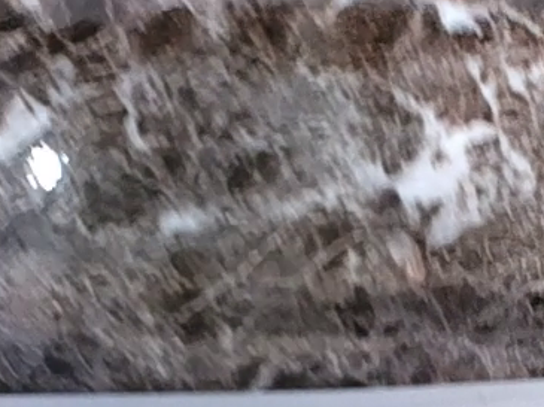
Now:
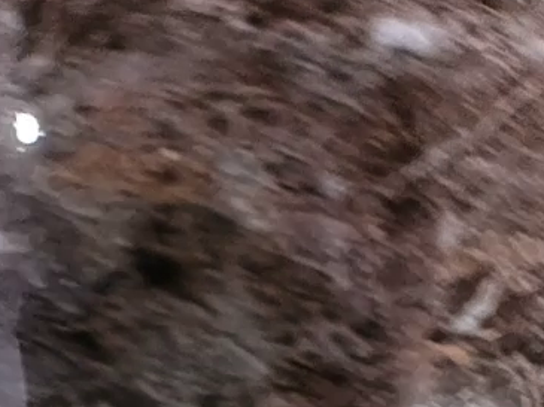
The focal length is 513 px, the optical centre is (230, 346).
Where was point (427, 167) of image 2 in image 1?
[205, 302]
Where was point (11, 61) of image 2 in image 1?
out of view
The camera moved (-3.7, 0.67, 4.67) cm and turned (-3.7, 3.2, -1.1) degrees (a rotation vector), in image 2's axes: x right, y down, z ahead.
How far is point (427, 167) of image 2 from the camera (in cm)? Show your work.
Match in image 1: (205, 302)
Lens distortion: too large to triangulate
Depth ~ 6.1 cm
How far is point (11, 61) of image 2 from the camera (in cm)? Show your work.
Match in image 1: out of view, so can't triangulate
Depth ~ 5.3 cm
